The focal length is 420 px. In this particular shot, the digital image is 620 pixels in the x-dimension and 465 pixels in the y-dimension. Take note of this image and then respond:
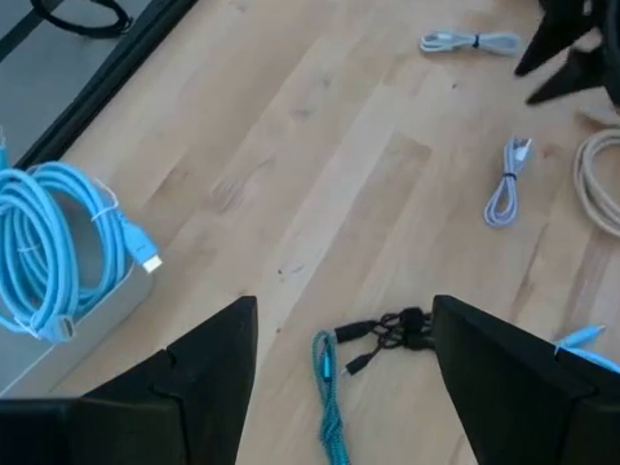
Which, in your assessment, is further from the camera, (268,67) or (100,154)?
(268,67)

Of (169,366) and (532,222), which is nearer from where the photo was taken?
(169,366)

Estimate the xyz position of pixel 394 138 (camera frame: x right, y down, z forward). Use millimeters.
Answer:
(95, -105, 473)

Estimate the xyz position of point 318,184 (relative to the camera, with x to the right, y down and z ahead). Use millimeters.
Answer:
(9, -52, 450)

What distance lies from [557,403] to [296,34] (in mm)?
533

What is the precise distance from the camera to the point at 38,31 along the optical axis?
157.3cm

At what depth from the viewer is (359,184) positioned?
0.452m

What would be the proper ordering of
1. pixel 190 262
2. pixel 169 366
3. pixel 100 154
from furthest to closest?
1. pixel 100 154
2. pixel 190 262
3. pixel 169 366

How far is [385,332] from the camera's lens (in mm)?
390

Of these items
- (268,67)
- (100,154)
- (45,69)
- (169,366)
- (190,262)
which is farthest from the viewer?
(45,69)

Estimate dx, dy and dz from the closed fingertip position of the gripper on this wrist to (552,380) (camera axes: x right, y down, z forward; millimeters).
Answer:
(28, 2, -46)

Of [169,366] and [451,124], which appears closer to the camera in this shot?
[169,366]

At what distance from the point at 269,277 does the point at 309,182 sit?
0.365ft

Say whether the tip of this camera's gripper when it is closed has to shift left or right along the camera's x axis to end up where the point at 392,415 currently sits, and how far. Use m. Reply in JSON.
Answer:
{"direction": "right", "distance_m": 0.065}

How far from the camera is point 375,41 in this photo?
518mm

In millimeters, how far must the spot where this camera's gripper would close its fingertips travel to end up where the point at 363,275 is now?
313

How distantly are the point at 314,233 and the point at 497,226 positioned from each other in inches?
7.62

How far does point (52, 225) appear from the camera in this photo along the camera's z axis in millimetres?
293

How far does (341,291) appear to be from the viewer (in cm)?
41.3

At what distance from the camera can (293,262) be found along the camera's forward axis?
42.0 centimetres

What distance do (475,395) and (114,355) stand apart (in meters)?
0.378

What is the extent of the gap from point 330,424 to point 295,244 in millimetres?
171

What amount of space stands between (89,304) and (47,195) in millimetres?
90

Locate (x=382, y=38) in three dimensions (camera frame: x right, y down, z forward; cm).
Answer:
(9.0, -24.1, 52.0)

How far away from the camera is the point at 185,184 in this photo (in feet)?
1.459

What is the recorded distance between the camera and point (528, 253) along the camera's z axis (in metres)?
0.433

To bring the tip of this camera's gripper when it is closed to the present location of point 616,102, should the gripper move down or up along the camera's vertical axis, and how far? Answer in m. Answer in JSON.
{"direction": "up", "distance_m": 0.114}
